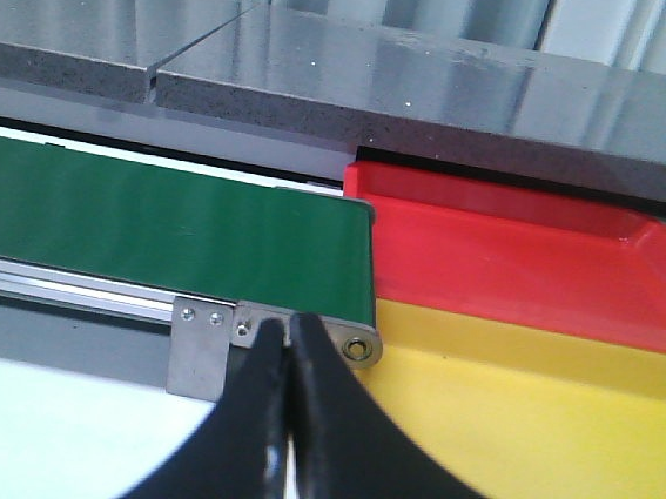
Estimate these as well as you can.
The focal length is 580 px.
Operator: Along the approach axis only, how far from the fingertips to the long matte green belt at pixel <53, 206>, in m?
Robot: Roughly 0.249 metres ahead of the tips.
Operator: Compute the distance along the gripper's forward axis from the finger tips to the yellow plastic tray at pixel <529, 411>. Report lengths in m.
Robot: Roughly 0.199 metres ahead of the tips.
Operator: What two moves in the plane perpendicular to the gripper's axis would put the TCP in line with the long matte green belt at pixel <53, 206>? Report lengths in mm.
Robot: Move the gripper 154 millimetres left and 61 millimetres down.
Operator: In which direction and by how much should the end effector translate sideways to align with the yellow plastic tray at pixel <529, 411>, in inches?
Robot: My estimate is 5.8 inches right.
